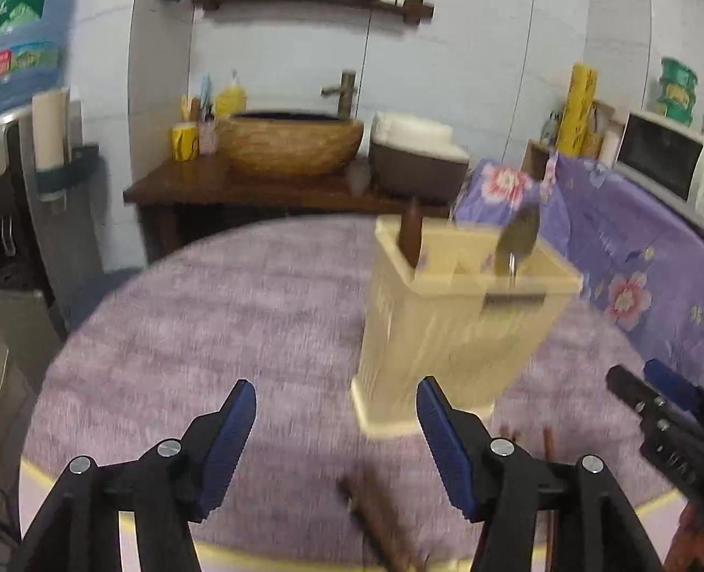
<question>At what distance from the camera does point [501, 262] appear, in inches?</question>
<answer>Roughly 10 inches from the viewpoint.</answer>
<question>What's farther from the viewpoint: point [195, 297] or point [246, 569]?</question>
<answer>Point [195, 297] is deeper.</answer>
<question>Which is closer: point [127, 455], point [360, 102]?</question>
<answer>Point [127, 455], it seems.</answer>
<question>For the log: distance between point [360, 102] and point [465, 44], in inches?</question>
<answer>Best guess: 18 inches.</answer>
